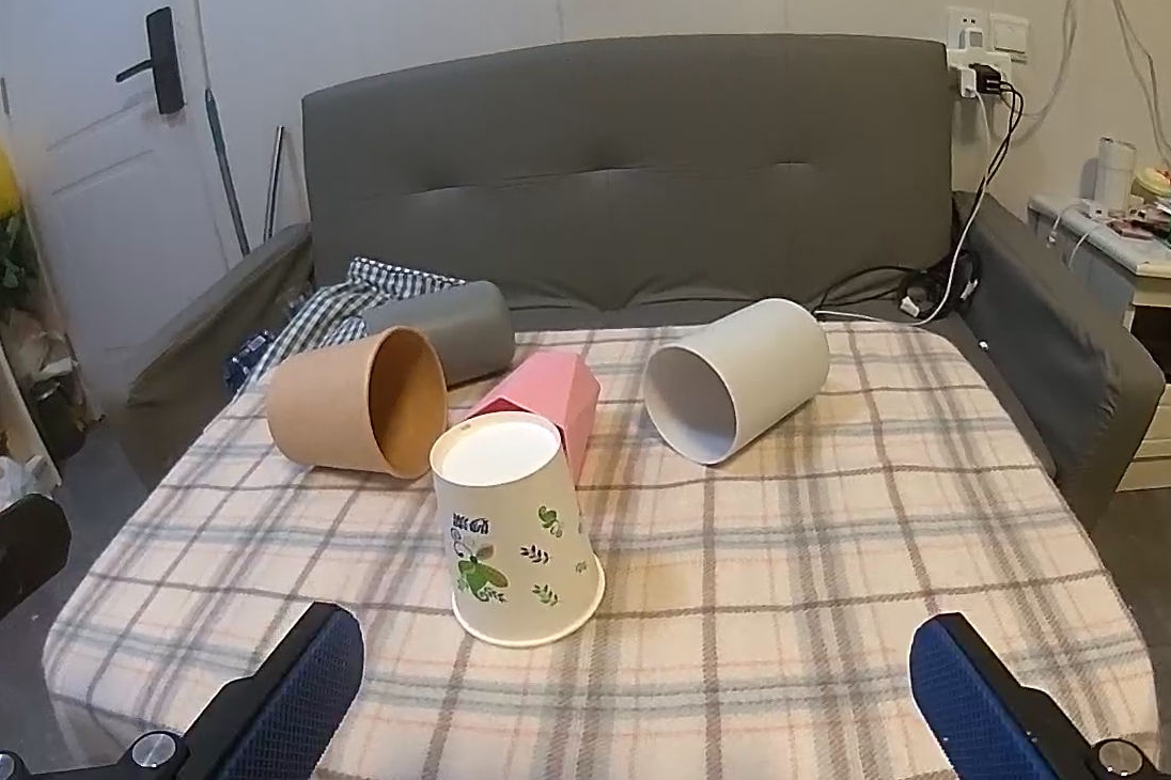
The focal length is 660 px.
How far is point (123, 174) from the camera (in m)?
1.163
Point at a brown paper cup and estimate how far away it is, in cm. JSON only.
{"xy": [363, 405], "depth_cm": 32.6}
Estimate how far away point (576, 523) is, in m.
0.265
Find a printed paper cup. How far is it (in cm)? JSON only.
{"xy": [524, 564], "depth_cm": 24.8}
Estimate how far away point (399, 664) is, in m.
0.258
